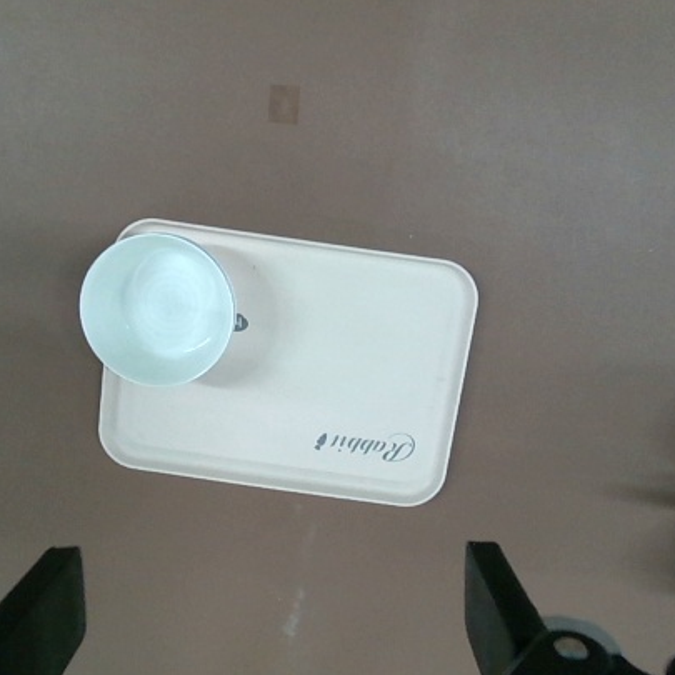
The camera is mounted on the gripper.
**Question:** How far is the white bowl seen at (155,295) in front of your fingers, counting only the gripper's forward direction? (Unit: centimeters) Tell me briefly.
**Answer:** I'd say 37.2 cm.

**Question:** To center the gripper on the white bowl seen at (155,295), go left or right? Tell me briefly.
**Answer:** Left, I think.

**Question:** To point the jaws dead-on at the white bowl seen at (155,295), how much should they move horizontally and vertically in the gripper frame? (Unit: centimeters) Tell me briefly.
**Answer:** You'd move 12.4 cm to the left and 4.3 cm up.

